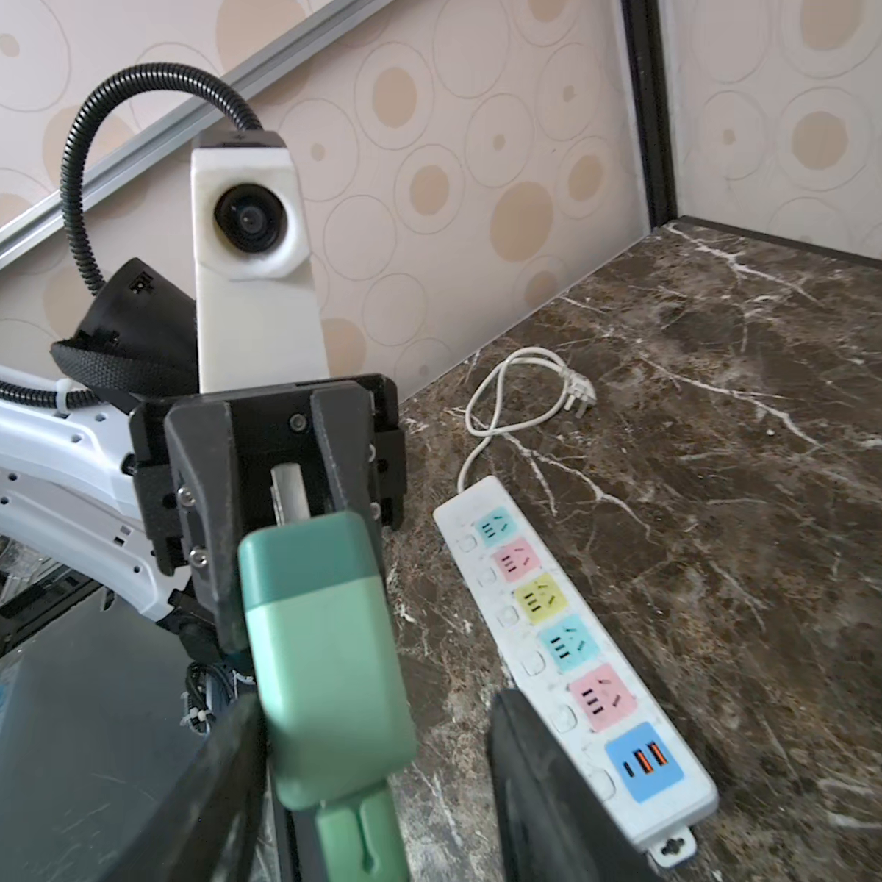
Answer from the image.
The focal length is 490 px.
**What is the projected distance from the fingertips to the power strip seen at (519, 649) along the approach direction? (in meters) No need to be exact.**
0.22 meters

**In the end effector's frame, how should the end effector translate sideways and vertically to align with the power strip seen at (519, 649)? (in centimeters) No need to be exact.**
11 centimeters right; 23 centimeters down

